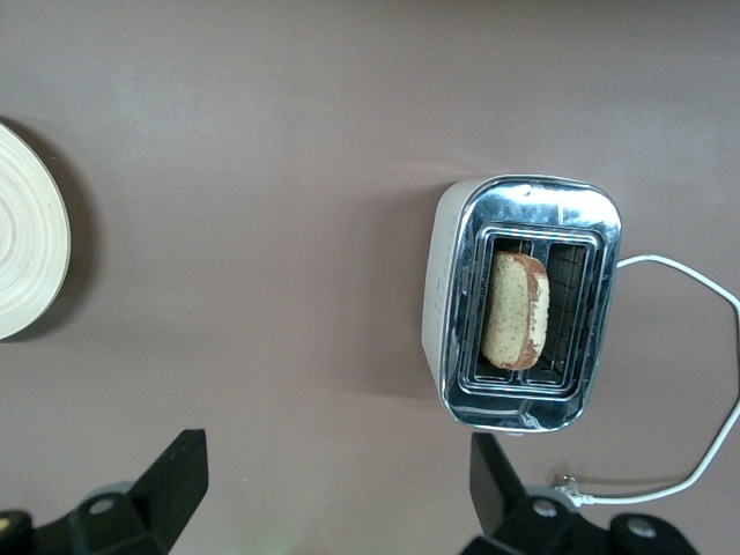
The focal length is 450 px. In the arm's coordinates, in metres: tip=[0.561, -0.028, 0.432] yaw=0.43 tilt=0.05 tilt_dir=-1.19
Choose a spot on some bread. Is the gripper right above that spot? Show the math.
Bread: pixel (515, 323)
Spot straight below the gripper: (362, 268)
Gap right in the image ≈ 0.138 m
Gap up in the image ≈ -0.020 m
Image right, in the arm's axes = (cos(yaw), sin(yaw)) = (cos(0.43), sin(0.43)) = (0.909, 0.417)
Image up, in the arm's axes = (-sin(yaw), cos(yaw)) = (-0.417, 0.909)
Move = gap right * image right + gap up * image up = 0.138 * (0.909, 0.417) + (-0.020) * (-0.417, 0.909) = (0.134, 0.039) m
New position = tip + move = (0.561, -0.028) + (0.134, 0.039) = (0.695, 0.011) m
Distance to move = sqrt(0.134^2 + 0.039^2) = 0.140 m
Lined up (within 0.02 m)? 0.140 >= 0.02, so no
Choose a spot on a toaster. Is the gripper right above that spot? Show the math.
Toaster: pixel (556, 220)
Spot straight below the gripper: (362, 268)
Gap right in the image ≈ 0.178 m
Gap up in the image ≈ 0.070 m
Image right, in the arm's axes = (cos(yaw), sin(yaw)) = (cos(0.43), sin(0.43)) = (0.909, 0.417)
Image up, in the arm's axes = (-sin(yaw), cos(yaw)) = (-0.417, 0.909)
Move = gap right * image right + gap up * image up = 0.178 * (0.909, 0.417) + 0.070 * (-0.417, 0.909) = (0.133, 0.138) m
New position = tip + move = (0.561, -0.028) + (0.133, 0.138) = (0.694, 0.110) m
Distance to move = sqrt(0.133^2 + 0.138^2) = 0.192 m
Lined up (within 0.02 m)? 0.192 >= 0.02, so no
